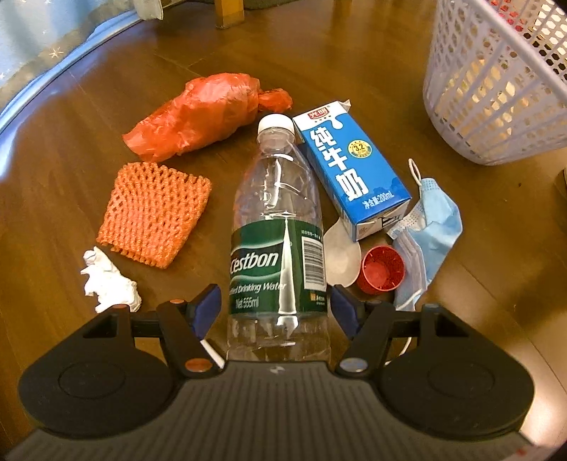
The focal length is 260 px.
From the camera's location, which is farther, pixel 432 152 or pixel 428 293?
pixel 432 152

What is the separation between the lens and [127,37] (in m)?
0.41

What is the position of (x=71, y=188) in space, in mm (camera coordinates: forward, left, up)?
(242, 250, 45)

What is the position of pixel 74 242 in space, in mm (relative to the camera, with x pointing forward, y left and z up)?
(215, 214, -17)

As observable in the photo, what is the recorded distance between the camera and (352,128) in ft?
0.67

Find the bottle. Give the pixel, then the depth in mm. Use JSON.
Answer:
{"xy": [280, 227], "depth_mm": 148}

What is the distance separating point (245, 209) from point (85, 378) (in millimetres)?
130

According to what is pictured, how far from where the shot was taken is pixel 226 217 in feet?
0.73

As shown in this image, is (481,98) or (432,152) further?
(432,152)

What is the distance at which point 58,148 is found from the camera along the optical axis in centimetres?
27.3

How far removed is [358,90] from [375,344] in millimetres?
316

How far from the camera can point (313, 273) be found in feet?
0.47

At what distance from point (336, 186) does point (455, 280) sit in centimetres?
14.4

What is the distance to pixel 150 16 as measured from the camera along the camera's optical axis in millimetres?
308

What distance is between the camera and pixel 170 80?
31.1 centimetres

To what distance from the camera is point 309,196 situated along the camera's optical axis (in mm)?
164

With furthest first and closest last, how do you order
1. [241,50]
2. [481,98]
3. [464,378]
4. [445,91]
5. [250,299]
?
[241,50]
[445,91]
[481,98]
[250,299]
[464,378]

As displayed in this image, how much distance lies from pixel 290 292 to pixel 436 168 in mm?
223
